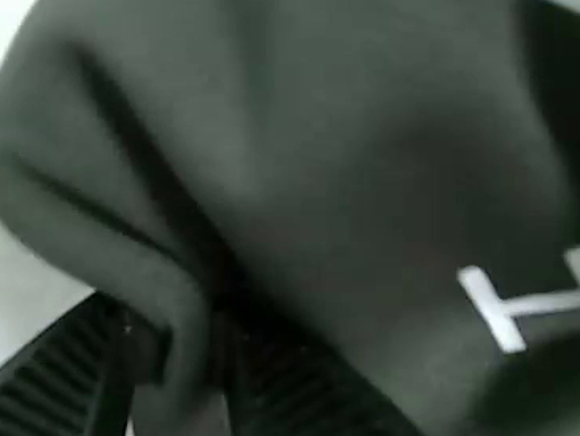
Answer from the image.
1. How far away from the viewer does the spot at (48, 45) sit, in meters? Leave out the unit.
0.115
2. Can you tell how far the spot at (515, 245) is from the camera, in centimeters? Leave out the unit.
11.9
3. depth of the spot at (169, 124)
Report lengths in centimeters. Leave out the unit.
11.3
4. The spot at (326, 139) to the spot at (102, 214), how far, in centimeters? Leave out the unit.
4.1
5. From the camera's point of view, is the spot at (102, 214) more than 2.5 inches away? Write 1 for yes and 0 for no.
1
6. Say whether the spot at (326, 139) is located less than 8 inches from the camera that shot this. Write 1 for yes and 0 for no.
1
